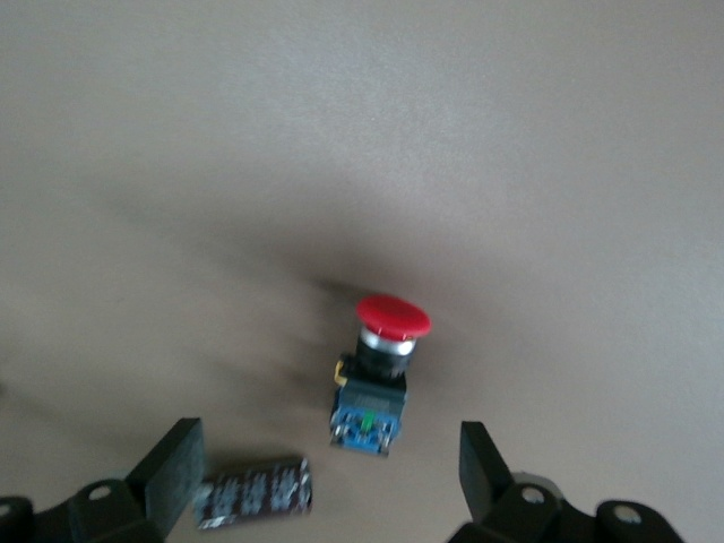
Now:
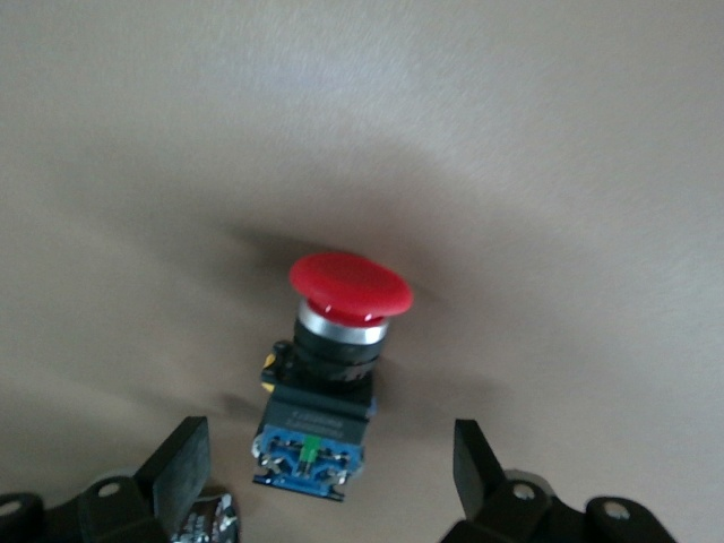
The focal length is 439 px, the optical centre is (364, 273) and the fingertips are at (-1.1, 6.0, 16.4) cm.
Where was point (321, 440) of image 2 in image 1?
[375, 415]
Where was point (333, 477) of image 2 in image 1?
[380, 441]
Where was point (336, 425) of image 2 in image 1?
[385, 405]
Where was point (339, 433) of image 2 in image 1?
[386, 410]
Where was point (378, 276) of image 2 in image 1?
[410, 311]
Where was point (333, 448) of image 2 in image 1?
[382, 421]
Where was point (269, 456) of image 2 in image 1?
[341, 426]
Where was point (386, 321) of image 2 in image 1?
[415, 340]
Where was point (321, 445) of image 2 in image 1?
[375, 418]
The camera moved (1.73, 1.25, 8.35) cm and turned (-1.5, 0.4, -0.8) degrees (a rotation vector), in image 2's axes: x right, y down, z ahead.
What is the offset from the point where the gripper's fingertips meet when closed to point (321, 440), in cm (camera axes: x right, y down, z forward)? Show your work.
Same point in image 1: (375, 415)
Lens distortion: small
With the camera's turn undone = (375, 415) rotated by (1.5, -0.4, 0.8) degrees = (370, 403)
Parallax in x = 370 - 321 = 49 px
Pixels from centre = 370 - 364 = 6 px
Depth = (focal length × move right - pixels from centre × move ahead) / parallax = (439 × 1.73 - 6 × 8.35) / 49 = (759.47 - 50.1) / 49 = 709.37 / 49 = 14.5 cm
Right of the camera = (x - centre x) × depth / focal length = (321 - 364) × 14.5 / 439 = -1.4 cm
Down from the camera = (y - centre y) × depth / focal length = (440 - 273) × 14.5 / 439 = 5.5 cm
Offset = (right, down, depth) - fingertips = (-1.4, 5.5, 14.5) - (-1.1, 6.0, 16.4) = (-0.3, -0.5, -1.9) cm
Between the fingers? yes
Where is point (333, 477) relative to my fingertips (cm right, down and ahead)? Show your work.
Same point in image 1: (380, 441)
Lens distortion: small
With the camera's turn undone = (380, 441) rotated by (1.5, -0.4, 0.8) degrees = (375, 428)
Parallax in y = 428 - 477 = -49 px
Pixels from centre = 428 - 273 = 155 px
Depth = (focal length × move down - pixels from centre × move ahead) / parallax = (439 × 1.25 - 155 × 8.35) / (-49) = (548.75 - 1294.25) / (-49) = -745.5 / (-49) = 15.2 cm
Right of the camera = (x - centre x) × depth / focal length = (333 - 364) × 15.2 / 439 = -1.1 cm
Down from the camera = (y - centre y) × depth / focal length = (477 - 273) × 15.2 / 439 = 7.1 cm
Offset = (right, down, depth) - fingertips = (-1.1, 7.1, 15.2) - (-1.1, 6.0, 16.4) = (0.0, 1.1, -1.2) cm
Between the fingers? yes
